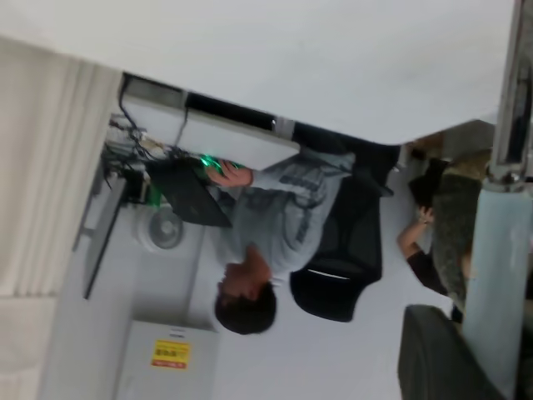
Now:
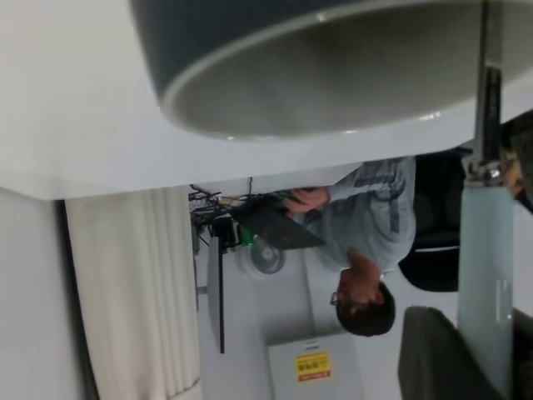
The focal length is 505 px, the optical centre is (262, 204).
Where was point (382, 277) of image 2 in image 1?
[271, 280]
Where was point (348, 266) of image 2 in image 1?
[242, 260]
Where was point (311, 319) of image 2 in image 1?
[185, 309]
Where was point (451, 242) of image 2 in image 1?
[345, 273]
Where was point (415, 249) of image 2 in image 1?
[308, 268]
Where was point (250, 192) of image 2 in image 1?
[177, 143]
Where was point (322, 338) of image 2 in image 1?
[190, 329]
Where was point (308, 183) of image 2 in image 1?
[237, 158]
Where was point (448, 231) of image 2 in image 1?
[345, 261]
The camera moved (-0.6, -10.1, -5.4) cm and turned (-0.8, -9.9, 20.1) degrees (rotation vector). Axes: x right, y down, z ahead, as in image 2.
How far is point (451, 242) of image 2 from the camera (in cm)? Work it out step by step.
Same point in image 1: (345, 273)
Lens distortion: small
With the camera's turn undone = (345, 273) rotated by (0.8, 9.9, -20.1) degrees = (455, 219)
Parallax in y = 219 - 242 = -23 px
Pixels from centre = 219 - 204 = 15 px
Depth = (focal length * move down - pixels from centre * move ahead) / parallax = (505 * (-10.1) - 15 * (-5.4)) / (-23) = (-5100.5 - (-81)) / (-23) = -5019.5 / (-23) = 218.2 cm
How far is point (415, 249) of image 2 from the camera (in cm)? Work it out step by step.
Same point in image 1: (308, 268)
Lens distortion: small
With the camera's turn undone = (308, 268) rotated by (0.8, 9.9, -20.1) degrees = (415, 227)
Parallax in y = 227 - 249 = -22 px
Pixels from centre = 227 - 204 = 23 px
Depth = (focal length * move down - pixels from centre * move ahead) / parallax = (505 * (-10.1) - 23 * (-5.4)) / (-22) = (-5100.5 - (-124.2)) / (-22) = -4976.3 / (-22) = 226.2 cm
